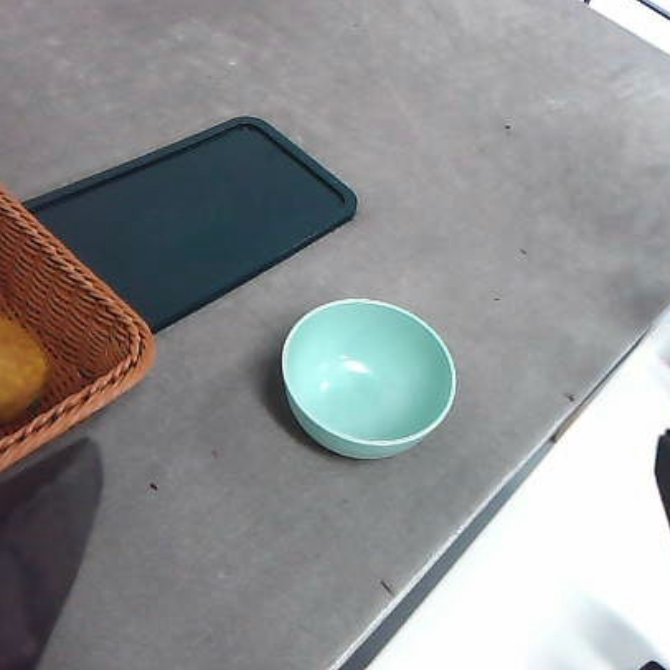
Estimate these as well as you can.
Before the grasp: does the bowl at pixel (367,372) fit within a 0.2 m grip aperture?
Yes

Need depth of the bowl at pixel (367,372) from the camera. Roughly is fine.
0.57 m

